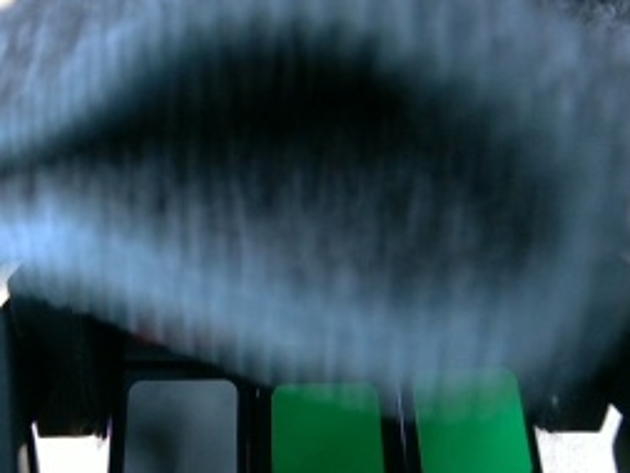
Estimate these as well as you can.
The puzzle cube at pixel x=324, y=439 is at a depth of 0.080 m.
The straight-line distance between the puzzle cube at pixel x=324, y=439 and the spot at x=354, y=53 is 0.055 m.
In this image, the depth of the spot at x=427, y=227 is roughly 0.078 m.
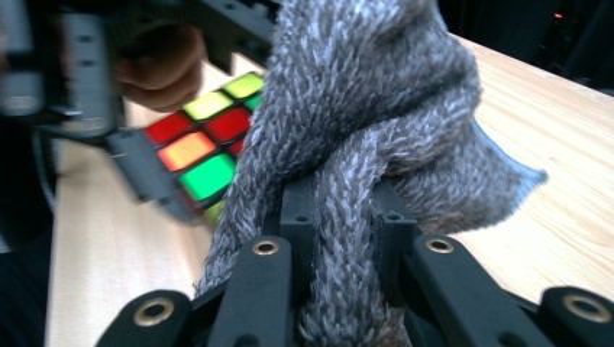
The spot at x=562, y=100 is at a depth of 0.383 m.
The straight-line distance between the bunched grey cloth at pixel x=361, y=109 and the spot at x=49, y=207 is 0.485 m.
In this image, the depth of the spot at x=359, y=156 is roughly 0.081 m.
